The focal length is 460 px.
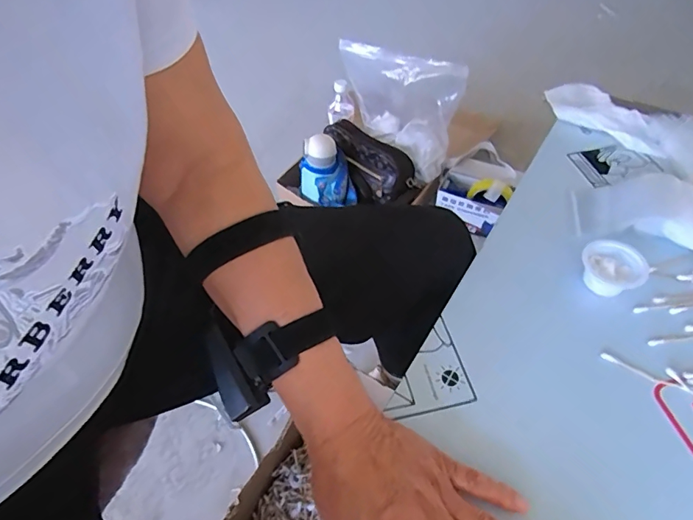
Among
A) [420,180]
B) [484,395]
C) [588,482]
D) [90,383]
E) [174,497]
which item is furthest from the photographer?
[420,180]

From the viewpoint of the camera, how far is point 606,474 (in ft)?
1.075

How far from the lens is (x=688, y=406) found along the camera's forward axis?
14.00 inches

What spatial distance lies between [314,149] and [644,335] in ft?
2.488

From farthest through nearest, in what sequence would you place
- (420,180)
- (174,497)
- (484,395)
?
(420,180) → (174,497) → (484,395)

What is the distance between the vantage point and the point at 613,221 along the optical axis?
46.8 cm

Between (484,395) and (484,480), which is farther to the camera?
(484,395)

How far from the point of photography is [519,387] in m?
0.374

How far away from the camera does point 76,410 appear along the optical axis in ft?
0.942

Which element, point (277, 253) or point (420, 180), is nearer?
point (277, 253)

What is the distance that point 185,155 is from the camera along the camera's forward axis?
29.0 centimetres

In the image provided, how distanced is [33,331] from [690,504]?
16.05 inches

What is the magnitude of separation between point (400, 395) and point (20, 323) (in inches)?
10.60

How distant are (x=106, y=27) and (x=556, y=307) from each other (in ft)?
1.329

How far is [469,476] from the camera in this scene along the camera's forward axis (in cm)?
31.3

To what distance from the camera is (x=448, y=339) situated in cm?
40.2

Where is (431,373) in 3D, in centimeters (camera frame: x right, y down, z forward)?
(7.1, 9.5, 38.4)

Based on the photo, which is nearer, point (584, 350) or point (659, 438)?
point (659, 438)

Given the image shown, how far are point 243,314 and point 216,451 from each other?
0.582 m

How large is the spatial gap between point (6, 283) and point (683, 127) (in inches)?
25.58

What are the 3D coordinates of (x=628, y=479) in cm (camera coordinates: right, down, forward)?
(20.0, 15.6, 32.5)

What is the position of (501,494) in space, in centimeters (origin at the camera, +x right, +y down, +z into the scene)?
(10.4, 15.8, 30.8)

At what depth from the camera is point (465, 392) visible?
37.3 centimetres
